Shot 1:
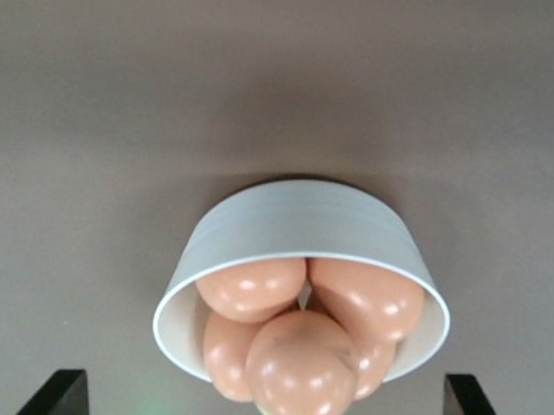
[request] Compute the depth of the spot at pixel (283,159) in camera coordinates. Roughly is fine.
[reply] Approx. 23 cm.
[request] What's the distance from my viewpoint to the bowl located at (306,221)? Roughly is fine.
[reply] Approx. 21 cm.
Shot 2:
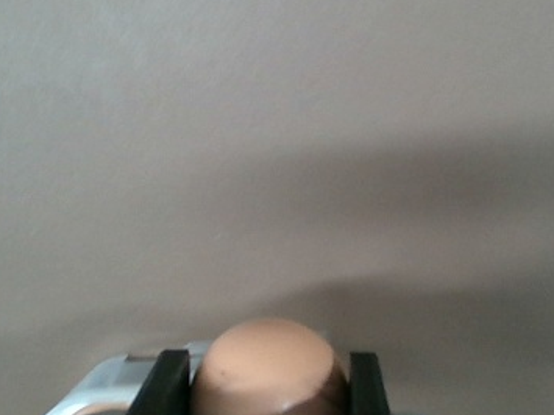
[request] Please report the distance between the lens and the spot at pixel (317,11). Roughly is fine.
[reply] Approx. 22 cm.
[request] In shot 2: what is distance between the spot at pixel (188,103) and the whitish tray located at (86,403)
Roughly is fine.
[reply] Approx. 11 cm.
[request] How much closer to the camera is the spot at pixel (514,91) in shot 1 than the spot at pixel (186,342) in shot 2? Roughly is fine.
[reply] 5 cm.
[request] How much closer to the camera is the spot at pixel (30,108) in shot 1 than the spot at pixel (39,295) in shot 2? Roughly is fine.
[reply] 4 cm.
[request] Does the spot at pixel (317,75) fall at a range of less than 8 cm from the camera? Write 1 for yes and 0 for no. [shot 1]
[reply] 0
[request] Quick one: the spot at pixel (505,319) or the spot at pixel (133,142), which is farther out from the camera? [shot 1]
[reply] The spot at pixel (505,319).
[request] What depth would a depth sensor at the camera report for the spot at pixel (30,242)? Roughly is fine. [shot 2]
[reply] Approx. 25 cm.
